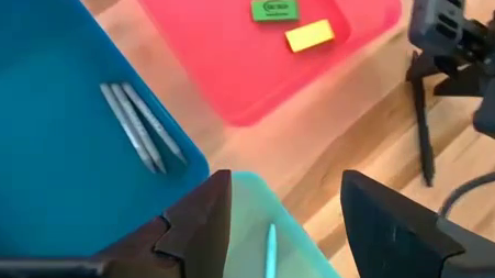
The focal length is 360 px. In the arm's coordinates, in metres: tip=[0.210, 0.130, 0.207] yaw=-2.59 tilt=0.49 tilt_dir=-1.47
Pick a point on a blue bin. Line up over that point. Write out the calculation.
Blue bin: pixel (30, 173)
Going straight down, the gripper lands at: (216, 169)
Offset right in the picture ≈ -0.154 m
Offset up in the picture ≈ -0.002 m
Picture right, in the arm's axes = (cos(yaw), sin(yaw)) = (cos(-2.59), sin(-2.59)) = (-0.852, -0.524)
Picture up, in the arm's axes = (-sin(yaw), cos(yaw)) = (0.524, -0.852)
Move = offset right · picture right + offset up · picture up = -0.154 · (-0.852, -0.524) + (-0.002) · (0.524, -0.852) = (0.130, 0.082) m
Goal = tip + move = (0.210, 0.130) + (0.130, 0.082) = (0.340, 0.212) m
Length of the move = √(0.130² + 0.082²) = 0.154 m
Lined up to begin with (within 0.02 m)? 0.154 ≥ 0.02, so no
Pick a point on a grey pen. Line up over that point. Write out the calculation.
Grey pen: pixel (130, 90)
Going straight down, the gripper lands at: (216, 169)
Offset right in the picture ≈ -0.076 m
Offset up in the picture ≈ 0.069 m
Picture right, in the arm's axes = (cos(yaw), sin(yaw)) = (cos(-2.59), sin(-2.59)) = (-0.852, -0.524)
Picture up, in the arm's axes = (-sin(yaw), cos(yaw)) = (0.524, -0.852)
Move = offset right · picture right + offset up · picture up = -0.076 · (-0.852, -0.524) + 0.069 · (0.524, -0.852) = (0.101, -0.019) m
Goal = tip + move = (0.210, 0.130) + (0.101, -0.019) = (0.311, 0.111) m
Length of the move = √(0.101² + (-0.019)²) = 0.103 m
Lined up to begin with (within 0.02 m)? 0.103 ≥ 0.02, so no
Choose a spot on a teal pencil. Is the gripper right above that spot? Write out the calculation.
Teal pencil: pixel (271, 254)
Going straight down, the gripper lands at: (216, 169)
Offset right in the picture ≈ 0.051 m
Offset up in the picture ≈ -0.079 m
Picture right, in the arm's axes = (cos(yaw), sin(yaw)) = (cos(-2.59), sin(-2.59)) = (-0.852, -0.524)
Picture up, in the arm's axes = (-sin(yaw), cos(yaw)) = (0.524, -0.852)
Move = offset right · picture right + offset up · picture up = 0.051 · (-0.852, -0.524) + (-0.079) · (0.524, -0.852) = (-0.085, 0.041) m
Goal = tip + move = (0.210, 0.130) + (-0.085, 0.041) = (0.125, 0.171) m
Length of the move = √((-0.085)² + 0.041²) = 0.094 m
Lined up (within 0.02 m)? 0.094 ≥ 0.02, so no
